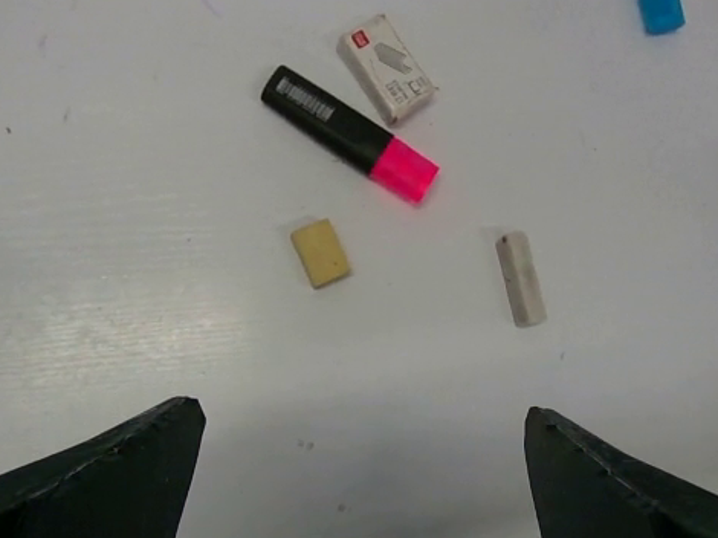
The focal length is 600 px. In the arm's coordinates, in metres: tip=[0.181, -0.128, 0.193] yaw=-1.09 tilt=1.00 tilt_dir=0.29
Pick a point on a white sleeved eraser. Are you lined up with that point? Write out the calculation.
White sleeved eraser: at (375, 52)
Spot straight below the gripper: (281, 408)
Offset right in the image ≈ 0.045 m
Offset up in the image ≈ 0.197 m
Image right, in the arm's axes = (cos(yaw), sin(yaw)) = (cos(-1.09), sin(-1.09)) = (0.462, -0.887)
Image up, in the arm's axes = (-sin(yaw), cos(yaw)) = (0.887, 0.462)
Move = offset right × image right + offset up × image up = 0.045 × (0.462, -0.887) + 0.197 × (0.887, 0.462) = (0.196, 0.051) m
New position = tip + move = (0.181, -0.128) + (0.196, 0.051) = (0.377, -0.077) m
Distance to move = √(0.196² + 0.051²) = 0.203 m
Lined up (within 0.02 m)? 0.203 ≥ 0.02, so no
